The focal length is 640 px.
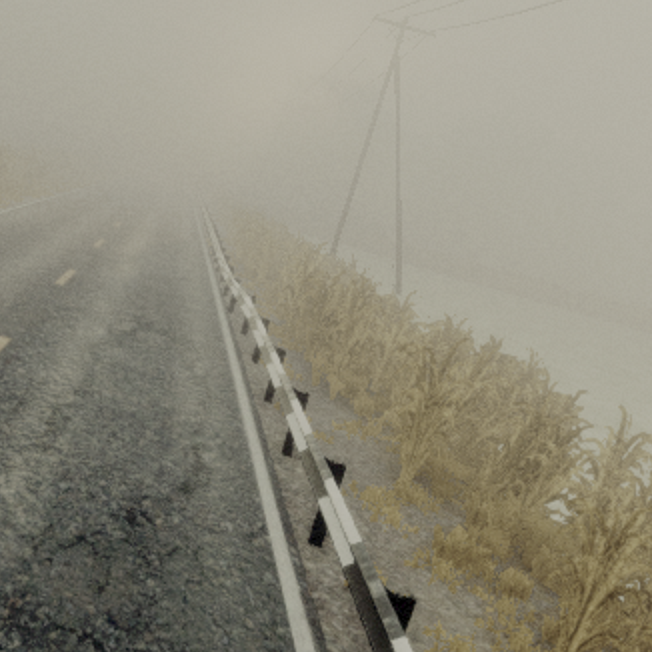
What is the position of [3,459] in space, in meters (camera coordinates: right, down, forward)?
(-3.08, 1.26, 5.78)

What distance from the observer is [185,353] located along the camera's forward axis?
10976 millimetres

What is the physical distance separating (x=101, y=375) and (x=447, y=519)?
194 inches

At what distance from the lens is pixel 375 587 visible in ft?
14.9

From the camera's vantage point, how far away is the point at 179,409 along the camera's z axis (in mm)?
8470

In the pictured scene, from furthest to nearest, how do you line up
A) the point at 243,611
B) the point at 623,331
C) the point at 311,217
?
the point at 311,217
the point at 623,331
the point at 243,611

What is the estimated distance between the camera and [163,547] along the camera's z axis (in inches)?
214

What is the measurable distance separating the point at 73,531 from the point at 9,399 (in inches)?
101

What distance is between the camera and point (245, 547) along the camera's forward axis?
5936 mm

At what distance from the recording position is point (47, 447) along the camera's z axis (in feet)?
20.6

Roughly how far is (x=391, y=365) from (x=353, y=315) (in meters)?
1.25

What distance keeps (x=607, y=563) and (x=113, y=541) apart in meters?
4.26

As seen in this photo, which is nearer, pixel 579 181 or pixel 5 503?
pixel 5 503

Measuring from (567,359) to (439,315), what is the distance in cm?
600

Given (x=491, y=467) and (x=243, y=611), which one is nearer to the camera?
(x=243, y=611)

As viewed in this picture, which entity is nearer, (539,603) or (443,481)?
(539,603)

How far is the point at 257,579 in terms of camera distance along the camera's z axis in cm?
554

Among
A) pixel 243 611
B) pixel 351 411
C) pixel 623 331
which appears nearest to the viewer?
pixel 243 611

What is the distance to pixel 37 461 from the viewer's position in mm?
5961
